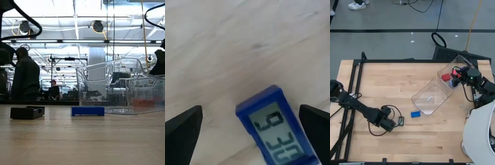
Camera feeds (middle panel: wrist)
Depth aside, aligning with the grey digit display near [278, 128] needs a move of 2.1 centimeters to the right and 1.3 centimeters down.
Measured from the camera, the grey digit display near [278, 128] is 11.0 centimeters away.
